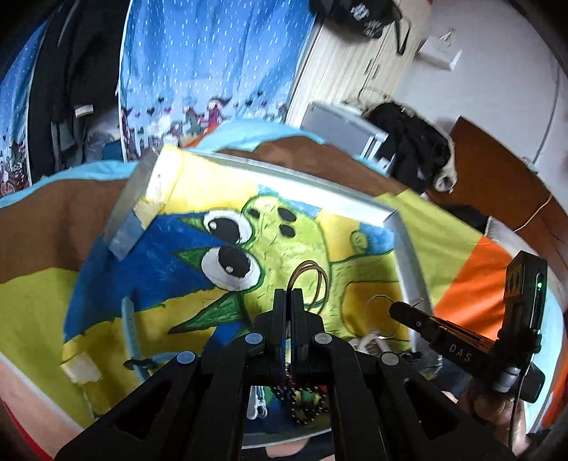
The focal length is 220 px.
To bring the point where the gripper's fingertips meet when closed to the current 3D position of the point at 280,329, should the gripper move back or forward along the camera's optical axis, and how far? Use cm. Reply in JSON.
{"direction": "back", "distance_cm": 4.6}

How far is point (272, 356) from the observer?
73 millimetres

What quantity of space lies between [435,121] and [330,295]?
128.5cm

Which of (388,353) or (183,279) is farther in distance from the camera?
(183,279)

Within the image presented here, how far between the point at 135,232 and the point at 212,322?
4.01 inches

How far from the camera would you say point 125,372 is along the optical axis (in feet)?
0.327

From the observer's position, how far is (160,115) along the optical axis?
1.853 ft

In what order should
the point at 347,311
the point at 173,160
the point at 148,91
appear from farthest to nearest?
the point at 148,91
the point at 347,311
the point at 173,160

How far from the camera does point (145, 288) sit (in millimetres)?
145

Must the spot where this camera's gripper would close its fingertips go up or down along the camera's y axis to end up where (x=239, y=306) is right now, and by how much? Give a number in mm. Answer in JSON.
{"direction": "down", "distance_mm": 22}

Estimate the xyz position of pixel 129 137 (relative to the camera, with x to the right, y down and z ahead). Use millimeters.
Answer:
(-529, -347, 540)

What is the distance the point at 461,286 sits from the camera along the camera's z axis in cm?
28.8

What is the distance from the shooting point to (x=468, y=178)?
714mm

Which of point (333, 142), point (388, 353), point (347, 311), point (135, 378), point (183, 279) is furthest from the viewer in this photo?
point (333, 142)

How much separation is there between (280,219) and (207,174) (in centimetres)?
9.4

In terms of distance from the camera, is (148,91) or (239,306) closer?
(239,306)

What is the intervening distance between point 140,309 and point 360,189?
1.212 ft

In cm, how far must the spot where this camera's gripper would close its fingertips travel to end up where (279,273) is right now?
7.7

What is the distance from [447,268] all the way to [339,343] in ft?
1.203

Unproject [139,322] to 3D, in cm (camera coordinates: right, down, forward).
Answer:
(-11.1, 6.3, 12.9)

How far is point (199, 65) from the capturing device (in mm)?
507

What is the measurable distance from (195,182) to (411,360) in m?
0.322

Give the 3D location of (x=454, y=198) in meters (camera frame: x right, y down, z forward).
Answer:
(0.796, -0.193, 0.783)

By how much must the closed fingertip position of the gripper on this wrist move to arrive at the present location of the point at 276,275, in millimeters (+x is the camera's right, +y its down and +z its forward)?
(-8, 0, 74)

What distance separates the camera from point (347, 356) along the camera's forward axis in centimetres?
6.6

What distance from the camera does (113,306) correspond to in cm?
11.9

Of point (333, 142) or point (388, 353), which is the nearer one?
point (388, 353)
